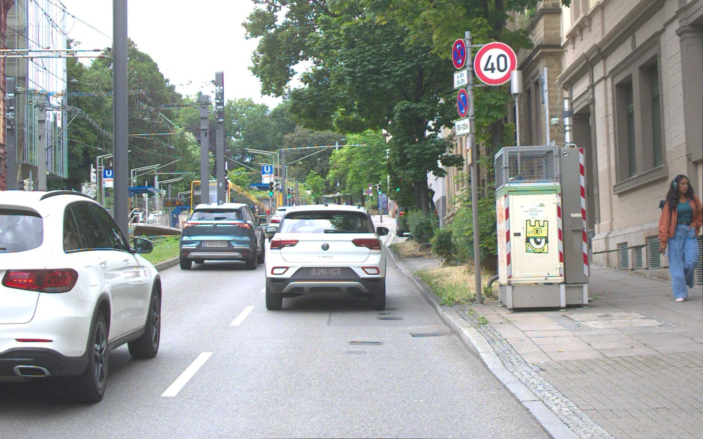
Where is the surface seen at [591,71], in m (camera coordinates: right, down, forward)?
(5.01, -2.95, 25.93)

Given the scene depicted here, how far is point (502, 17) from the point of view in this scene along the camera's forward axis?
1996cm

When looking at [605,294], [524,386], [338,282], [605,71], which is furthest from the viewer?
[605,71]

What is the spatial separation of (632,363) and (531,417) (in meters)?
2.59

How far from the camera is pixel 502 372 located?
38.1 feet

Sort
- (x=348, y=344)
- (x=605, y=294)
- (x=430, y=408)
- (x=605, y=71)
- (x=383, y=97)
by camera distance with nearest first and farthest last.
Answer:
(x=430, y=408)
(x=348, y=344)
(x=605, y=294)
(x=605, y=71)
(x=383, y=97)

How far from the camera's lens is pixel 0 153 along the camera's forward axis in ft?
262

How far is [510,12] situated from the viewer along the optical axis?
19.1 m

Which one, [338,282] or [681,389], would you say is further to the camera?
[338,282]

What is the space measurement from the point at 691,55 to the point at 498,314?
5.36 meters

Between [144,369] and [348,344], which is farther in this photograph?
[348,344]

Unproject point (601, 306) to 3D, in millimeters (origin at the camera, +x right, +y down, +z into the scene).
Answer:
(3360, 1204, 16723)

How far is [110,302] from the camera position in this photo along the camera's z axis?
974 centimetres

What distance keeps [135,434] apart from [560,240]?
8264 mm

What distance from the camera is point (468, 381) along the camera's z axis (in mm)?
11301

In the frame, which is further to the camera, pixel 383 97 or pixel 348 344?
pixel 383 97

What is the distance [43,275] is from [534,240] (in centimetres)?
850

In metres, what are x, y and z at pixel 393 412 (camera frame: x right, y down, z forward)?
(0.34, 1.50, 9.61)

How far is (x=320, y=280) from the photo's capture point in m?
17.3

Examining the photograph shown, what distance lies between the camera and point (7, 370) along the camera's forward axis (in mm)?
8216

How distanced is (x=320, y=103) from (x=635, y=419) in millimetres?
29660

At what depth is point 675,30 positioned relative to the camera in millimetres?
19957

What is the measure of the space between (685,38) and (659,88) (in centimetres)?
264
